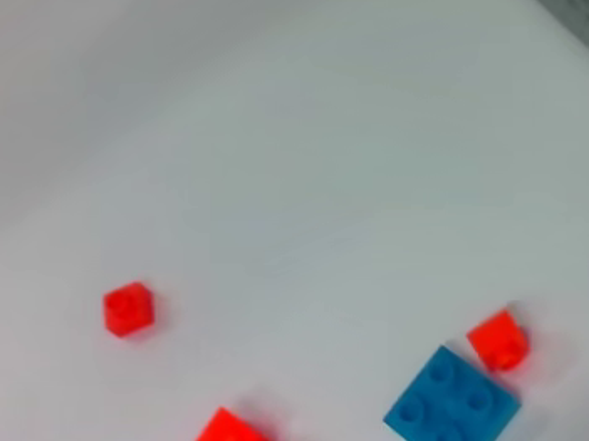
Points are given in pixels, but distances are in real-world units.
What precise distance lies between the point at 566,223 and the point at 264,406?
123 millimetres

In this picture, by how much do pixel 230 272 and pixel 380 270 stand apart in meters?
0.062

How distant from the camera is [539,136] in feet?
1.187

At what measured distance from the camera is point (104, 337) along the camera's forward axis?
40.7 cm

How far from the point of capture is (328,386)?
13.95 inches

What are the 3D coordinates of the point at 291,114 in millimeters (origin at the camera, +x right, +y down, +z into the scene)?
(-1, -43, 417)

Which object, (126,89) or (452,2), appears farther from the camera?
(126,89)

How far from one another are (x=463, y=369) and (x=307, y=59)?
0.531 ft

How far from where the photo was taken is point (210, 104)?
0.440 m

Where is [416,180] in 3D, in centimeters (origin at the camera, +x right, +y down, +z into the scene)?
(4.6, -1.5, 37.7)

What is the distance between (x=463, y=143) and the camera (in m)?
0.375

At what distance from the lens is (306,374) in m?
0.360

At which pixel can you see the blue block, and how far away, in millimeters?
(452, 411), 320 millimeters

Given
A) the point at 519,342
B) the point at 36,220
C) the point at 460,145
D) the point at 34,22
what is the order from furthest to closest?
1. the point at 34,22
2. the point at 36,220
3. the point at 460,145
4. the point at 519,342

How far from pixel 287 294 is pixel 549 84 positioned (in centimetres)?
12.5

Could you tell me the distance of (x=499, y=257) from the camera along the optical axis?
348 mm

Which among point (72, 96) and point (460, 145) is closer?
point (460, 145)

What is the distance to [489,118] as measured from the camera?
0.375 meters
